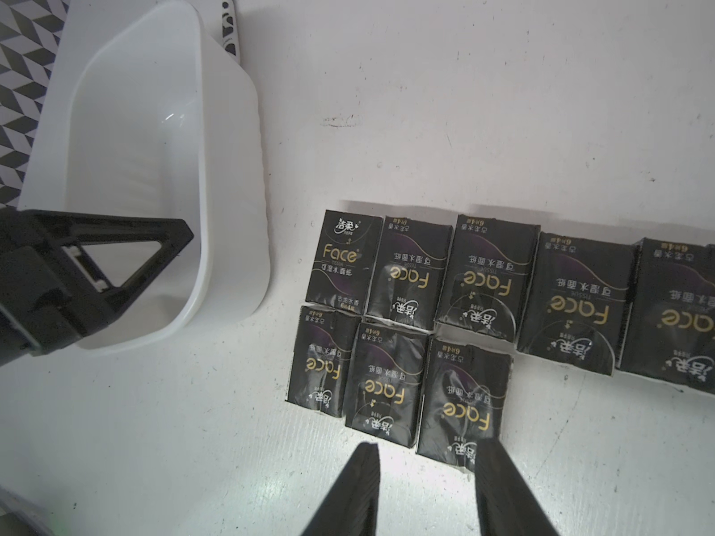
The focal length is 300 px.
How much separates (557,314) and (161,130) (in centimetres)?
39.7

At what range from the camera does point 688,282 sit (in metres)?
0.113

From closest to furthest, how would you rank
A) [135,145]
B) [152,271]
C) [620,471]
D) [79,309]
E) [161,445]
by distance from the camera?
[620,471] → [79,309] → [152,271] → [161,445] → [135,145]

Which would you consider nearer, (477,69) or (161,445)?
(477,69)

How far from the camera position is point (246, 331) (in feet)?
0.847

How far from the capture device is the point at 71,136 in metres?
0.318

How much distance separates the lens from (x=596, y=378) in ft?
0.469

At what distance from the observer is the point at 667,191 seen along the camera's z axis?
138mm

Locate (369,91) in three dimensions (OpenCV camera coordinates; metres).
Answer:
(0.012, -0.125, 0.234)

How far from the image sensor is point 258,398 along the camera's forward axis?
0.245 metres

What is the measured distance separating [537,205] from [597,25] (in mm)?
108

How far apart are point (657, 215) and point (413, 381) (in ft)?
0.515

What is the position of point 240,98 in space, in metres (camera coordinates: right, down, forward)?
(-0.091, -0.127, 0.261)

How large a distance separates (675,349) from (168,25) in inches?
15.61

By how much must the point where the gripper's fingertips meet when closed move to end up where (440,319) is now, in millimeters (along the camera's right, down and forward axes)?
(30, -26, 74)

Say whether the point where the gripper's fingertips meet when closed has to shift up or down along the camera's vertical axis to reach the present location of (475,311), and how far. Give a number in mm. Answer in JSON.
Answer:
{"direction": "up", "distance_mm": 31}

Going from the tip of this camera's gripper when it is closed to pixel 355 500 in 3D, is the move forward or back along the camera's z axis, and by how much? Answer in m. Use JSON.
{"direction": "back", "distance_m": 0.027}

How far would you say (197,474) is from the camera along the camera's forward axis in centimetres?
26.4

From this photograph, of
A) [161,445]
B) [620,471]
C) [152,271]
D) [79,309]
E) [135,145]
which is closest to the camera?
[620,471]

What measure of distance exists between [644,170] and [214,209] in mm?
258

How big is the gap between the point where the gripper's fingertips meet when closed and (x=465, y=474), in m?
0.109

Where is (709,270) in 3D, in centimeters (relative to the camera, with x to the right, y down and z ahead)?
(15.5, 0.1, 11.1)

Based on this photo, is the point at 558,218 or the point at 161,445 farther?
the point at 161,445

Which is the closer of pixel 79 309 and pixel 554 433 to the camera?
pixel 554 433

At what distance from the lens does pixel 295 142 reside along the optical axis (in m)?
0.260

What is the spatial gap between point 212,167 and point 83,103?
20.8cm

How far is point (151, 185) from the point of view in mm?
334
